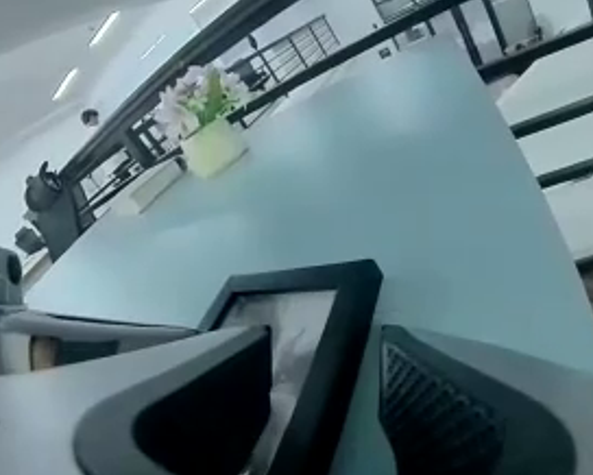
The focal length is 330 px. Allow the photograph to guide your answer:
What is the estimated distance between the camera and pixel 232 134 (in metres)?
0.552

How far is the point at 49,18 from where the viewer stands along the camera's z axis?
6.662ft

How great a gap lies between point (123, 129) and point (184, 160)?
477mm

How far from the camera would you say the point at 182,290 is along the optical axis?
0.300 meters

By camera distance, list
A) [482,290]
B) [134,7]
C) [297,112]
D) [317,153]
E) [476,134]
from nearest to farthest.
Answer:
1. [482,290]
2. [476,134]
3. [317,153]
4. [297,112]
5. [134,7]

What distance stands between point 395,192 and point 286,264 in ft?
0.298

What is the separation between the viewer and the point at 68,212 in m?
1.266

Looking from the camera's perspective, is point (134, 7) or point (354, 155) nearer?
point (354, 155)

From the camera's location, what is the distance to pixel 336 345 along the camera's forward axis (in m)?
0.143

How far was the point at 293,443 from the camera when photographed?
11.9cm

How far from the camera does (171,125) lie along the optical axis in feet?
1.637

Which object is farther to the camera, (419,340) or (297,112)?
(297,112)

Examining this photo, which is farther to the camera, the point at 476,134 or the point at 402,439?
the point at 476,134

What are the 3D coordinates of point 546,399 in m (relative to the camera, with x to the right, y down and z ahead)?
(0.050, 0.036, 0.056)

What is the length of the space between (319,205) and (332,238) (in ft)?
0.172

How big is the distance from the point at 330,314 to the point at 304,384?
3.6 cm

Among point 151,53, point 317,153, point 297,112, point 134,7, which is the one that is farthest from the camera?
point 151,53

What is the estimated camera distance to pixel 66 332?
139mm

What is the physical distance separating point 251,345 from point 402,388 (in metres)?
0.045

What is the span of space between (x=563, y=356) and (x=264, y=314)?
14.7 centimetres

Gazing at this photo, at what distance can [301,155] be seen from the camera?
0.387 metres

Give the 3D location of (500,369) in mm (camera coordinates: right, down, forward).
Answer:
(47, 33, 70)

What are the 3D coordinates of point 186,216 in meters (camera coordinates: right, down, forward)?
(-0.159, -0.027, 0.469)
